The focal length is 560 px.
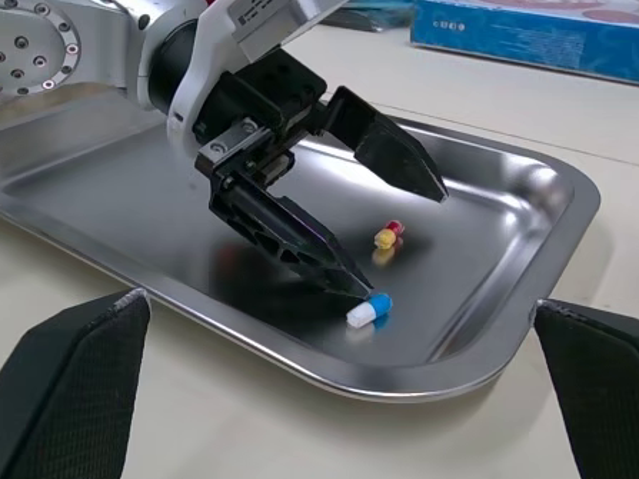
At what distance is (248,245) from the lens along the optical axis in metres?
0.264

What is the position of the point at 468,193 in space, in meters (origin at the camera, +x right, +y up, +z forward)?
(0.082, 0.025, 0.313)

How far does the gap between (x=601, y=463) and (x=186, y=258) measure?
20.2cm

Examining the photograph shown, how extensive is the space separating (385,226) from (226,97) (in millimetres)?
99

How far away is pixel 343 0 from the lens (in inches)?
8.44

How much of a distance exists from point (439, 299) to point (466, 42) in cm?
41.5

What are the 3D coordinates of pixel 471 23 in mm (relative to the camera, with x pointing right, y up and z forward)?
(147, 211, 561)

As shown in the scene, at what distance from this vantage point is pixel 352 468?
15.9 cm

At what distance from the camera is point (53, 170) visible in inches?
12.84

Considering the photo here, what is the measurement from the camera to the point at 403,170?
0.284 meters

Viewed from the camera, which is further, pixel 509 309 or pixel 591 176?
pixel 591 176

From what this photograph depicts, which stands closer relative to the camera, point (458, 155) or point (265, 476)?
point (265, 476)

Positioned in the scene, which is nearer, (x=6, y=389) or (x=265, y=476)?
(x=6, y=389)

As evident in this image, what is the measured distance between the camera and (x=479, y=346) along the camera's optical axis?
0.175 m

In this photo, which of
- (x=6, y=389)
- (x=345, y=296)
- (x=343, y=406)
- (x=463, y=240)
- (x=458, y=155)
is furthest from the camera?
(x=458, y=155)

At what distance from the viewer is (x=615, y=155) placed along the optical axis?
1.194 ft

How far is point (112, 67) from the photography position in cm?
26.7

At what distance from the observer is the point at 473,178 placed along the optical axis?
317mm

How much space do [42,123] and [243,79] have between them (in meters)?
0.164

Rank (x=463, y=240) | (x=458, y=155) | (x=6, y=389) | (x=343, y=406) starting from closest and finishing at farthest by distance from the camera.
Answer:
1. (x=6, y=389)
2. (x=343, y=406)
3. (x=463, y=240)
4. (x=458, y=155)

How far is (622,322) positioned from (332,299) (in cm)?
15.3

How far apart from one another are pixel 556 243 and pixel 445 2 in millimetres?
413

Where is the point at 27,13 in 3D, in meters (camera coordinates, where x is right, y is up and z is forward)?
(-0.124, 0.095, 0.236)
